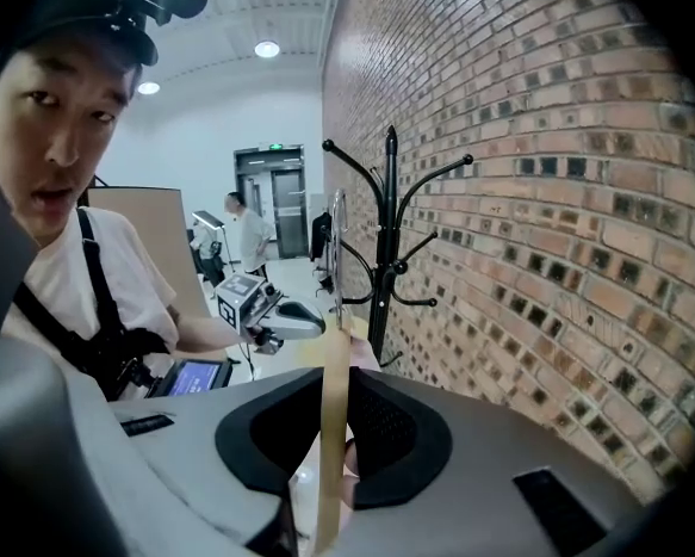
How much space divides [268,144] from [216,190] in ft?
6.48

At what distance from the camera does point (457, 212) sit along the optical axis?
2.059 ft

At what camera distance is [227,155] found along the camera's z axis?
378.2 centimetres

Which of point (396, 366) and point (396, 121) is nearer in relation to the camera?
point (396, 121)

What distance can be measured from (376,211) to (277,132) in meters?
4.84

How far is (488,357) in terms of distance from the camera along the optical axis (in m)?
0.53

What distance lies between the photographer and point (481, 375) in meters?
0.55

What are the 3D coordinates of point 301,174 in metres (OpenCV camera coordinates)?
(-1.395, -3.186, 4.910)

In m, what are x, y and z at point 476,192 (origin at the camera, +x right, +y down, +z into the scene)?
(0.452, -0.295, 0.520)

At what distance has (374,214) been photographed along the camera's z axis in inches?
57.59

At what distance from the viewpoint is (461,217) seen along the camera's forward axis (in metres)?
0.61

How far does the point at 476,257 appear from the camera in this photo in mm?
570

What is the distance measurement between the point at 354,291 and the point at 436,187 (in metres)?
1.88

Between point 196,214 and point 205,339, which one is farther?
point 196,214

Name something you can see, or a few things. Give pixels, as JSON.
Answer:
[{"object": "person", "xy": [244, 224]}]

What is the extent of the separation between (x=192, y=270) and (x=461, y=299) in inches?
77.87

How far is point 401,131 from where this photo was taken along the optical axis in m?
0.86
